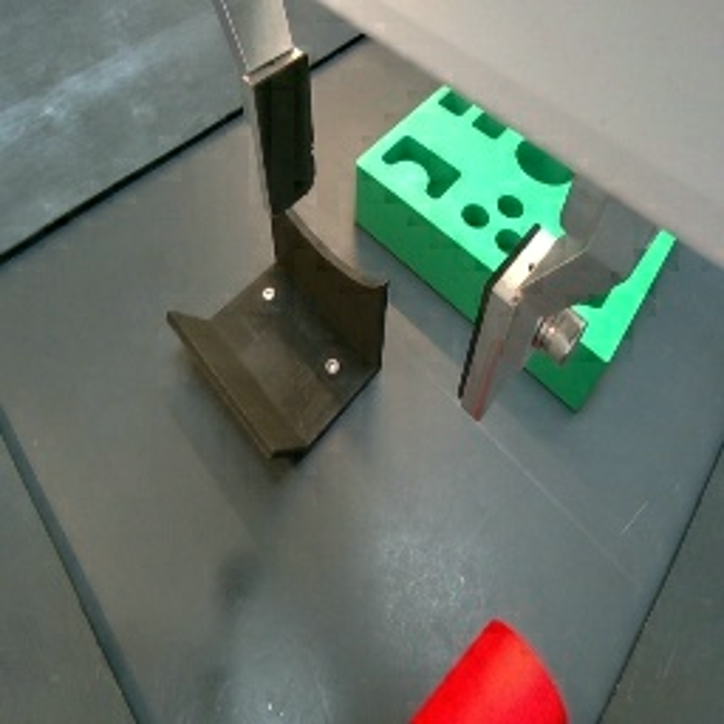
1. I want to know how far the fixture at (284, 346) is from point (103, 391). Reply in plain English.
The segment joining the fixture at (284, 346) and point (103, 391) has a length of 0.14 m.
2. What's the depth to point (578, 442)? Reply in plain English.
Seen from the camera, point (578, 442) lies at a depth of 0.32 m.
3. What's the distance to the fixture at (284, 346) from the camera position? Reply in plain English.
Measured from the camera, the fixture at (284, 346) is 0.34 m away.
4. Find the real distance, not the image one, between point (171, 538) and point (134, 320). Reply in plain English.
As the crow flies, point (171, 538) to point (134, 320) is 0.15 m.
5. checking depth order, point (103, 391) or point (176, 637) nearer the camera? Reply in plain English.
In the depth comparison of point (103, 391) and point (176, 637), the closer one is point (176, 637).
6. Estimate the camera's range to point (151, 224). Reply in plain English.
Point (151, 224) lies at roughly 0.41 m from the camera.
